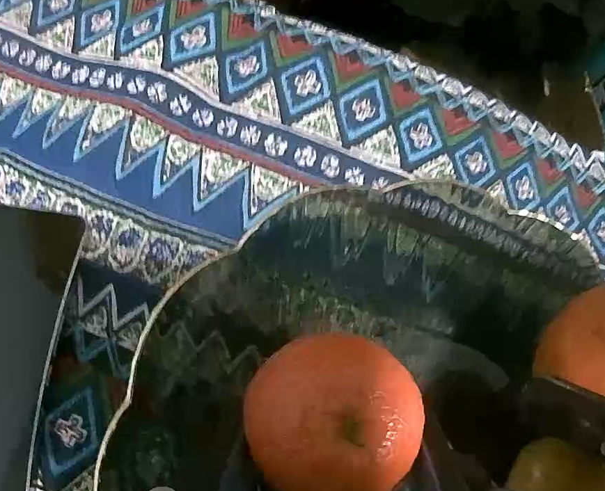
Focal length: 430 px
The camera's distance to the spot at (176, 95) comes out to 21.2 centimeters.
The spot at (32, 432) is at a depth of 13.2 centimeters.
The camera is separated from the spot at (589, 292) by 13.1 centimeters.
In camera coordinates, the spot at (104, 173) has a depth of 19.2 centimeters.
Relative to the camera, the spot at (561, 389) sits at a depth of 11.1 centimeters.
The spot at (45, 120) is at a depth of 19.3 centimeters.
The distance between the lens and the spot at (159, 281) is 18.3 centimeters.
